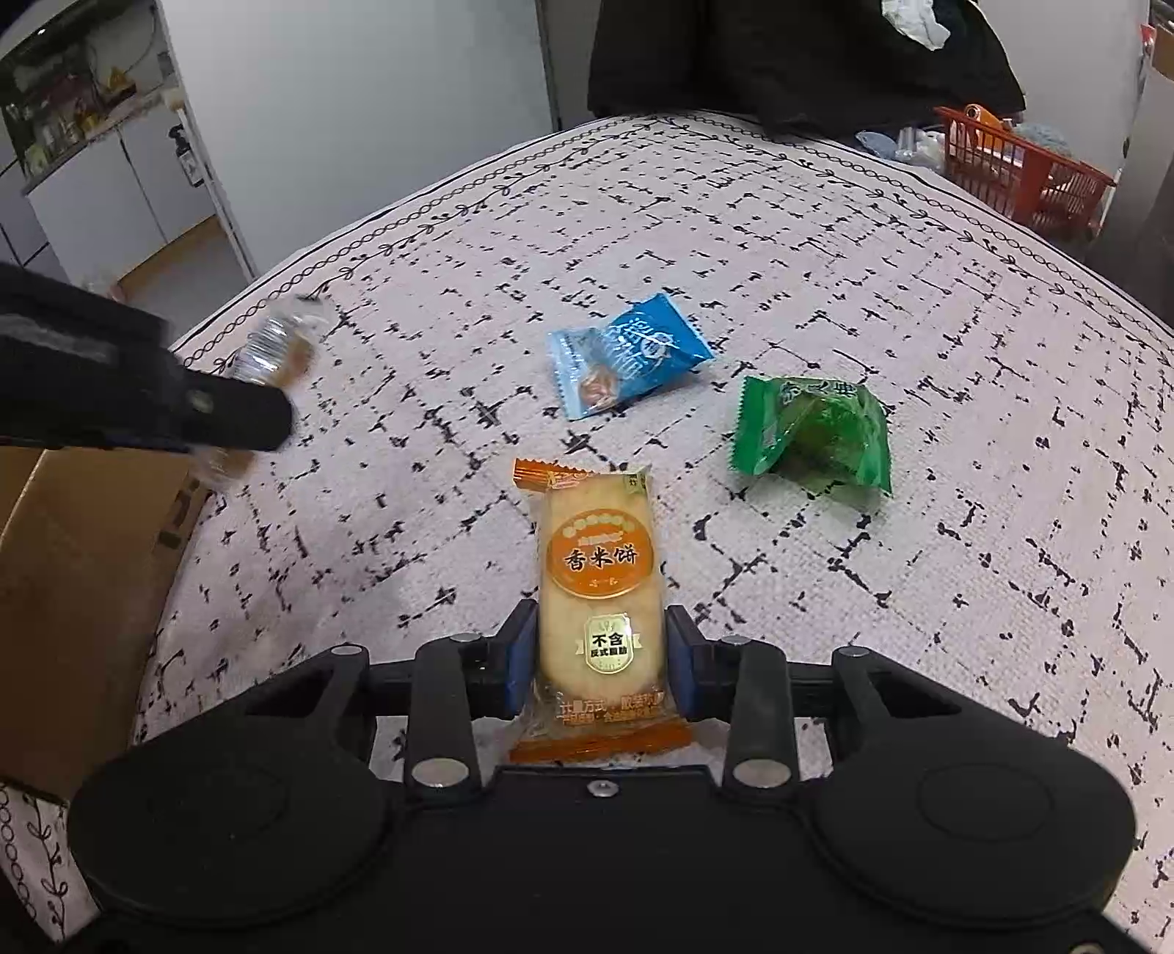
After swapping the positions of the blue packet located at 642,349 and the green snack packet located at 829,422 in an editor, which side of the green snack packet located at 829,422 is the blue packet located at 642,349 on, right or left?
1. right
2. left
Answer: 1
A tool is carried from the blue packet located at 642,349 straight over to the green snack packet located at 829,422. Does it head right or left in the picture?
1. left
2. right
Answer: 2
